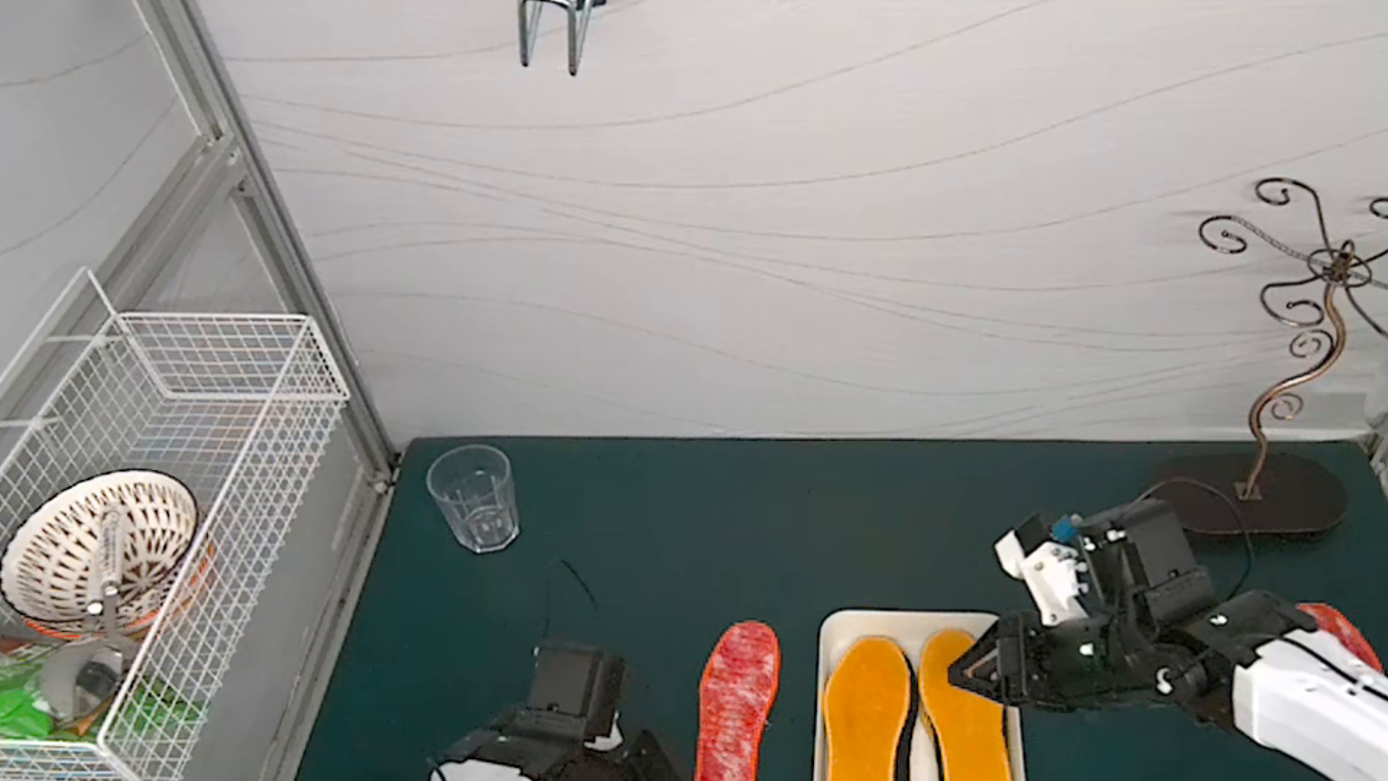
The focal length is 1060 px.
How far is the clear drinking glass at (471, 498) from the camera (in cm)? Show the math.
Physical size ≈ 12.0 cm
Edges: (466, 443), (476, 554)
Apparent size = √((476 − 466)² + (554 − 443)²) = 111 px
Distance = focal length × physical size ÷ apparent size = 1060 × 12.0 ÷ 111 = 114.6 cm
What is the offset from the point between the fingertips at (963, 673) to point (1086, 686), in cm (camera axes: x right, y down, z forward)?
7.5, -0.4, -10.9
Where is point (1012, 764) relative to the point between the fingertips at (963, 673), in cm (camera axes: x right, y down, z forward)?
5.4, 9.2, 8.8
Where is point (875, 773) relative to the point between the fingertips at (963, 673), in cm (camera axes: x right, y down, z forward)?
-6.9, 10.1, 9.4
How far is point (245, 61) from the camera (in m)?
0.913
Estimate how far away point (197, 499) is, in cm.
66.3
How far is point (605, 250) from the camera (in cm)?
107.1
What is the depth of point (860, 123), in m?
0.974
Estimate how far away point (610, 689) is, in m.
0.758
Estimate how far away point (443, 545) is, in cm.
114.1
